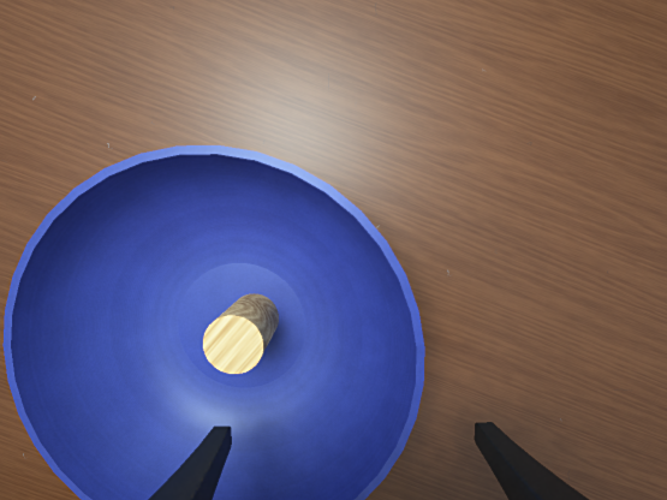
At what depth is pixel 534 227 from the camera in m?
0.184

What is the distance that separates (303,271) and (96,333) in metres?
0.099

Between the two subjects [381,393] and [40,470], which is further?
[40,470]

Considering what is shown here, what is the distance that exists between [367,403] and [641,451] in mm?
147

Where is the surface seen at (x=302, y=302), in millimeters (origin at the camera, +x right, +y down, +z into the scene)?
(-15, 26, 186)

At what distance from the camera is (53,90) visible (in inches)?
7.15

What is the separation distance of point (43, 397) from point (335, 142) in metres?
0.166

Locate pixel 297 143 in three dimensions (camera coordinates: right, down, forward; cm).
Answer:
(-1.7, -5.0, 18.2)

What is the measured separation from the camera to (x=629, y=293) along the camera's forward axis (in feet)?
0.612

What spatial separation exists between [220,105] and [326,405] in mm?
151

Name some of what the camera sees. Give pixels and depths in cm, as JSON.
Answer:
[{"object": "cylinder", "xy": [240, 334], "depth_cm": 14.9}, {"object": "bowl", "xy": [150, 309], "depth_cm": 18.6}]

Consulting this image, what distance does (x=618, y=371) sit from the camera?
191 mm

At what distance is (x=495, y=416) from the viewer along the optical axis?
0.195 meters

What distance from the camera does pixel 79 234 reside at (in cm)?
15.2

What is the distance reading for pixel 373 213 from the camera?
0.185 meters

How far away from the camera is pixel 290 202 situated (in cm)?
16.1
